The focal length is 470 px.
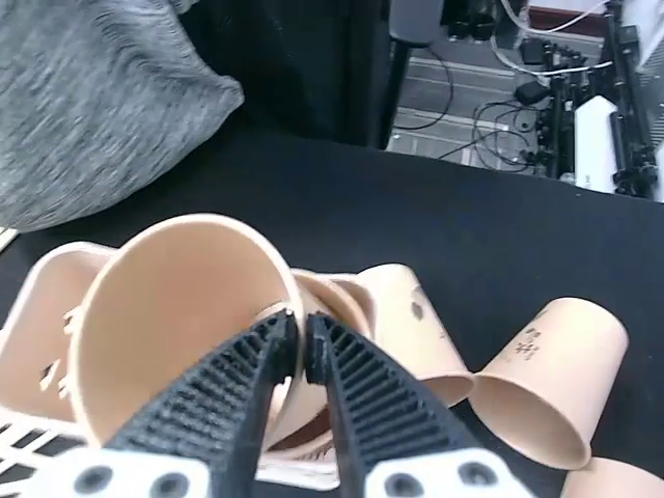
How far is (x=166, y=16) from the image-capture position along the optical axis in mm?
348

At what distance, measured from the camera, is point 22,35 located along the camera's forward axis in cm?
30.0

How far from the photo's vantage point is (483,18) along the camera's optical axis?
1.49 metres

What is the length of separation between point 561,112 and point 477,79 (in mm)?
323

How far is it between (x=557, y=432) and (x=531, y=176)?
0.688ft

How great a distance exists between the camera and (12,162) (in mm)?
327

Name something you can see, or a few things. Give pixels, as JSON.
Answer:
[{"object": "paper cup", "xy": [177, 312]}]

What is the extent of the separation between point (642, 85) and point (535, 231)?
3.113 ft

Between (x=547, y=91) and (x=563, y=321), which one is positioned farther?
(x=547, y=91)

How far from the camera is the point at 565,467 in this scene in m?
0.27

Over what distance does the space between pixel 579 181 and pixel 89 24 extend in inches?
40.65

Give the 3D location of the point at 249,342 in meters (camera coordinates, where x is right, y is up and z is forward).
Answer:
(-0.023, -0.023, 0.118)

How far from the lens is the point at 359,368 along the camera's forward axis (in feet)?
0.37

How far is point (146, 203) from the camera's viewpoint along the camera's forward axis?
15.98 inches

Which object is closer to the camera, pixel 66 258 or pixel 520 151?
pixel 66 258

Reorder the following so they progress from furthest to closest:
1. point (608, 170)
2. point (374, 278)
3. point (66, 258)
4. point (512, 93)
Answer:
point (512, 93), point (608, 170), point (374, 278), point (66, 258)

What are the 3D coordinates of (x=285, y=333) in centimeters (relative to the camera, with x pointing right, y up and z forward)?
(-1.5, -2.2, 12.4)

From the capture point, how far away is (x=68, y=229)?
1.305 feet
